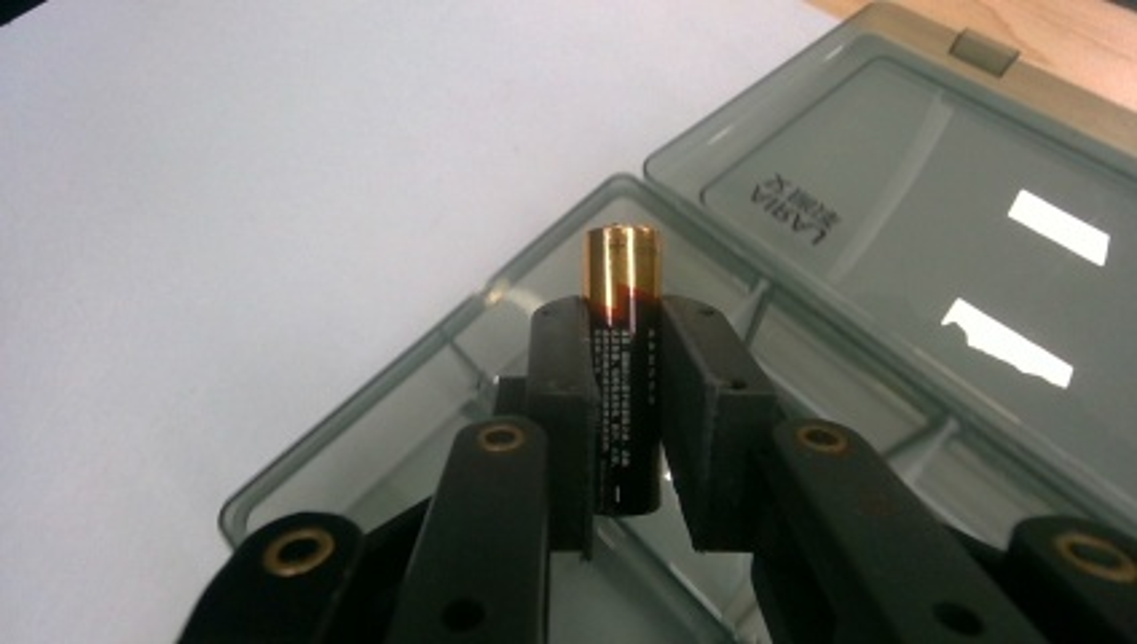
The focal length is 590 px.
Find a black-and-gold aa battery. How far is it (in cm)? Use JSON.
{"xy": [620, 248], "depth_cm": 9.7}
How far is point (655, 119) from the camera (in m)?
0.219
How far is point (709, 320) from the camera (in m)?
0.093
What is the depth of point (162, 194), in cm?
22.9
